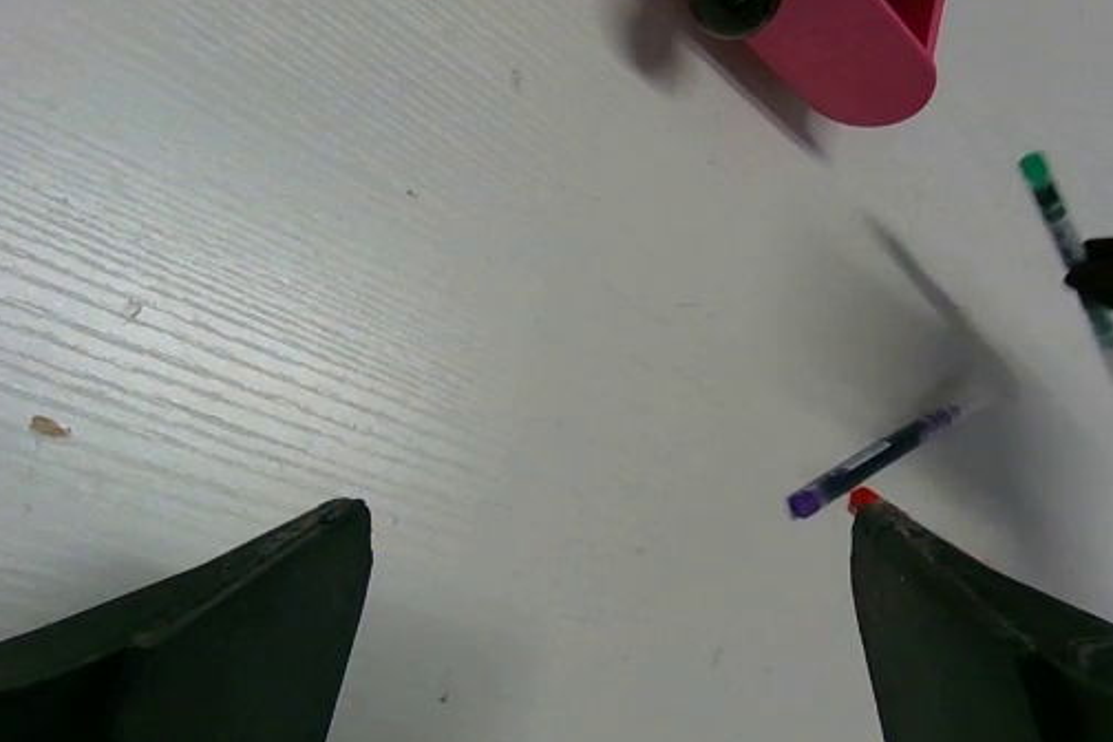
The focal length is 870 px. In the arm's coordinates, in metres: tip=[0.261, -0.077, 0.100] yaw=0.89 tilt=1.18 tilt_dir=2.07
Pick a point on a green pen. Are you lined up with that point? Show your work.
Green pen: pixel (1067, 239)
Going straight down, the gripper lands at: (374, 529)
Gap right in the image ≈ 0.256 m
Gap up in the image ≈ 0.118 m
Image right, in the arm's axes = (cos(yaw), sin(yaw)) = (cos(0.89), sin(0.89)) = (0.629, 0.777)
Image up, in the arm's axes = (-sin(yaw), cos(yaw)) = (-0.777, 0.629)
Move = gap right * image right + gap up * image up = 0.256 * (0.629, 0.777) + 0.118 * (-0.777, 0.629) = (0.069, 0.273) m
New position = tip + move = (0.261, -0.077) + (0.069, 0.273) = (0.330, 0.196) m
Length of the move = sqrt(0.069^2 + 0.273^2) = 0.282 m
Lined up (within 0.02 m)? 0.282 >= 0.02, so no
